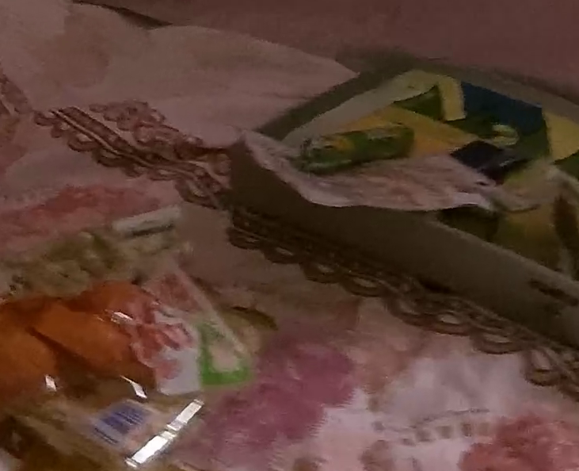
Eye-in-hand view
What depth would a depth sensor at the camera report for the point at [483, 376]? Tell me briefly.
Maybe 24.1 cm.
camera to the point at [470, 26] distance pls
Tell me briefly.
I'd estimate 54.7 cm.
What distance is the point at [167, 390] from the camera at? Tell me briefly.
The camera is 20.4 cm from the point at [167, 390].
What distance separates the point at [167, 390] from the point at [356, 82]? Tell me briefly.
31.2 cm
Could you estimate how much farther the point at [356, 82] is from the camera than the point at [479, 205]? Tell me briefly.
That's about 15.3 cm.
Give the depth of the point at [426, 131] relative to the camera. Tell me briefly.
Estimated at 43.3 cm.
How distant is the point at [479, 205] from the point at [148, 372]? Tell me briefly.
Close to 18.2 cm.
